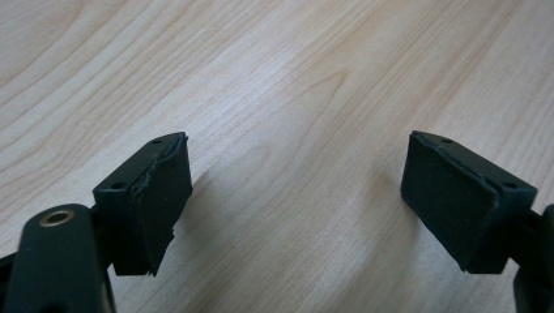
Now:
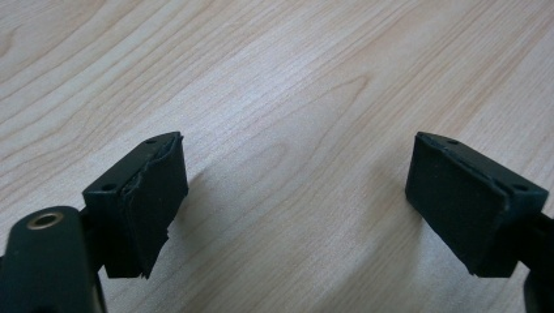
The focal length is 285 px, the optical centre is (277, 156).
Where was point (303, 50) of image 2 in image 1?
[279, 51]
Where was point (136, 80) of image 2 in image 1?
[114, 93]
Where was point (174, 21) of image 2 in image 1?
[148, 31]
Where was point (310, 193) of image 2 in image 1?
[295, 192]
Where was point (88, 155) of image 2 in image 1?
[70, 173]
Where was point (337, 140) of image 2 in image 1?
[319, 137]
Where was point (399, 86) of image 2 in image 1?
[375, 80]
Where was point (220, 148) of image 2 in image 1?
[203, 154]
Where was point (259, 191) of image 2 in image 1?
[245, 194]
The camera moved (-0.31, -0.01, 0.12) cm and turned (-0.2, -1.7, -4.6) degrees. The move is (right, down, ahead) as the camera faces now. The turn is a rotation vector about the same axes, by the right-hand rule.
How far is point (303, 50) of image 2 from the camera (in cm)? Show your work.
Same point in image 1: (279, 51)
Lens distortion: small
Corrected for the turn = (279, 51) rotated by (0.2, 1.7, 4.6) degrees = (296, 51)
Parallax in x = 296 - 303 = -7 px, too small to triangulate
Depth: about 12.9 cm
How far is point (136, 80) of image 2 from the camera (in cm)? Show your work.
Same point in image 1: (114, 93)
Lens distortion: small
Corrected for the turn = (114, 93) rotated by (0.2, 1.7, 4.6) degrees = (130, 81)
Parallax in x = 130 - 136 = -6 px, too small to triangulate
Depth: about 12.2 cm
